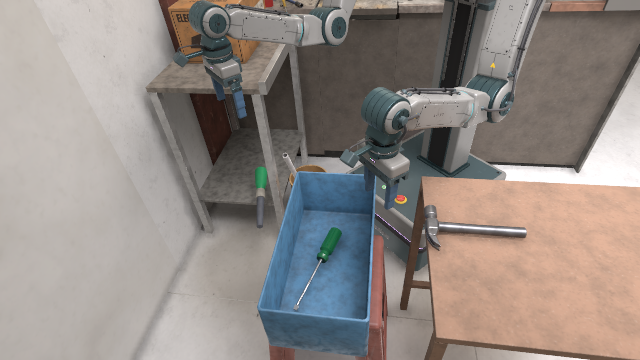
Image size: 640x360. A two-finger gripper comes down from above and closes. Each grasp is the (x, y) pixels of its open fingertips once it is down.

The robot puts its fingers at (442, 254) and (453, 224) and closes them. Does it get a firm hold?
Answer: Yes

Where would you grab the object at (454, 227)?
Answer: [[455, 242], [459, 221]]

